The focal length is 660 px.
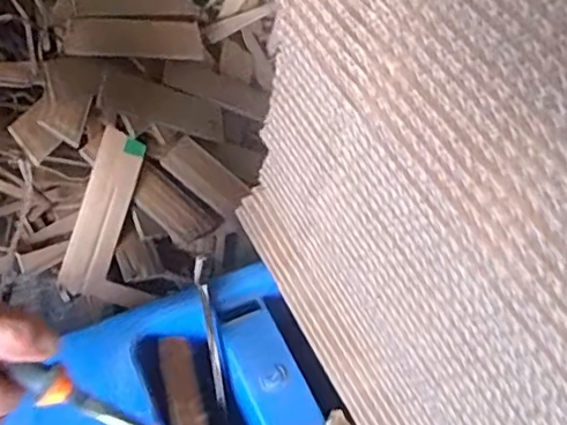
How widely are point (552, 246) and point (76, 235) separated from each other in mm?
420

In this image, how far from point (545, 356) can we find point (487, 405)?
5.3 cm

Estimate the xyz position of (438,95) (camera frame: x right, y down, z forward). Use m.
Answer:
(0.046, -0.036, 0.209)

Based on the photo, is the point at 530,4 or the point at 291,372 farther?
the point at 291,372

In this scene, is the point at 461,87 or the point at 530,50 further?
the point at 461,87

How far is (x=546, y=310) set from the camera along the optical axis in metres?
0.202

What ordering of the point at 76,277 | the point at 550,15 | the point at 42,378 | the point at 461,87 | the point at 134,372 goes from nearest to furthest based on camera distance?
the point at 550,15
the point at 461,87
the point at 42,378
the point at 134,372
the point at 76,277

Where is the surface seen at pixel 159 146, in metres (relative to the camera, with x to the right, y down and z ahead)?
(-0.110, -0.059, 0.571)

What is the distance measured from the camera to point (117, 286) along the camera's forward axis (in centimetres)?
53.9

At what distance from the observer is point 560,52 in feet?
0.527

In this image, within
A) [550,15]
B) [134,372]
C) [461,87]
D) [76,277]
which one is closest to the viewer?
[550,15]

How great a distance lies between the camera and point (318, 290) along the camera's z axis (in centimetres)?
39.1

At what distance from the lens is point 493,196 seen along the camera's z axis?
8.02 inches

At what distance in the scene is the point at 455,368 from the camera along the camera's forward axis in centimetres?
28.0

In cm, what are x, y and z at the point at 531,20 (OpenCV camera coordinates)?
(5.7, -4.5, 16.4)

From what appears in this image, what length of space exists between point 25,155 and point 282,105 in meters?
0.272

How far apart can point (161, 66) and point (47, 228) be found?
0.182 m

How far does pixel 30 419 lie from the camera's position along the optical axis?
0.366 m

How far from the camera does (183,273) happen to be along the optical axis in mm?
583

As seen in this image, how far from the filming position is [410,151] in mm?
228

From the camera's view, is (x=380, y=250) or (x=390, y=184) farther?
(x=380, y=250)

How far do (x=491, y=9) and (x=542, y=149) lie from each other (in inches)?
1.51
